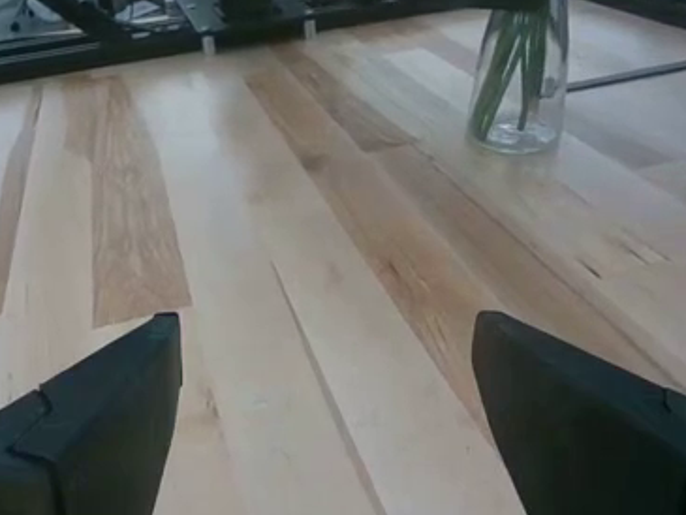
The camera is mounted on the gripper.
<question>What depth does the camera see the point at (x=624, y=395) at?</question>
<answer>Approx. 3.1 inches</answer>
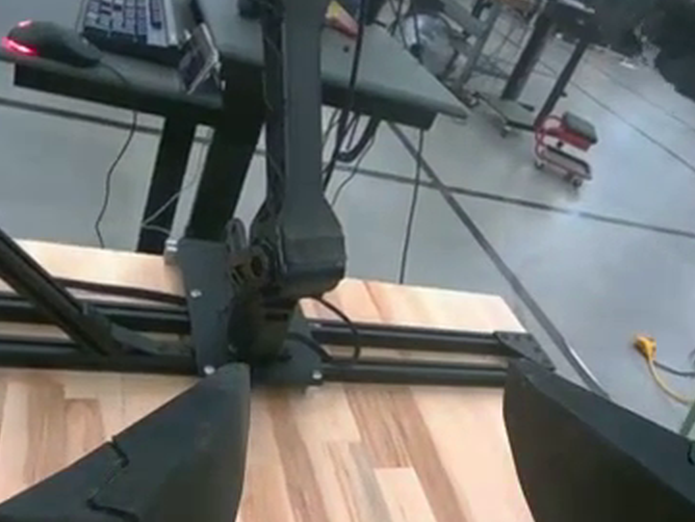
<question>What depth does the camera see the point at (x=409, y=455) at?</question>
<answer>Approx. 23.3 inches</answer>
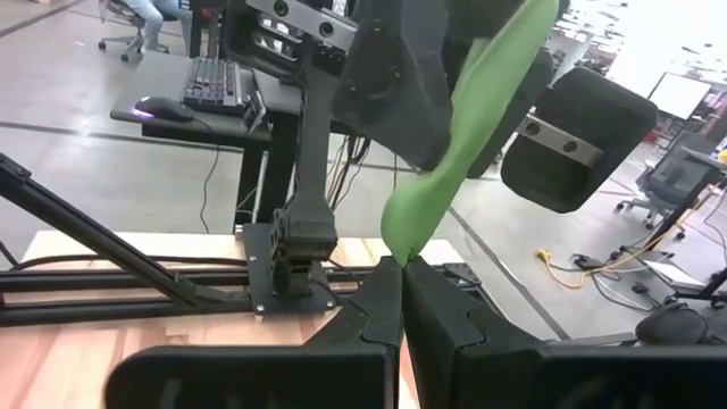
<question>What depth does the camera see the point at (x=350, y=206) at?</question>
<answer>Approx. 102.4 inches</answer>
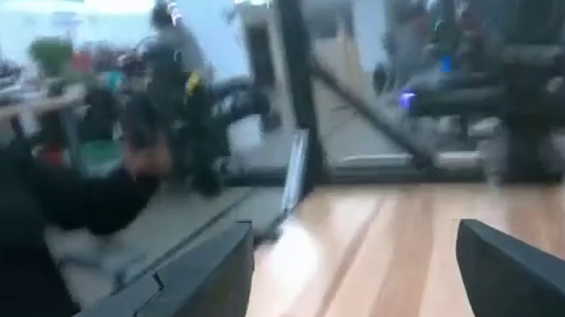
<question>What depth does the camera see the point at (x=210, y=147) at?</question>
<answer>Approx. 35.3 inches</answer>
